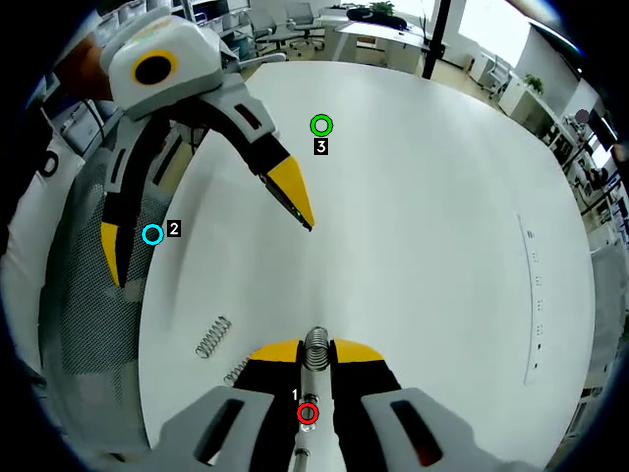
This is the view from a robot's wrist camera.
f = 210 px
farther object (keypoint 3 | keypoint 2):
Keypoint 3.
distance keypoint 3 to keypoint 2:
31 centimetres.
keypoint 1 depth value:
14 centimetres.
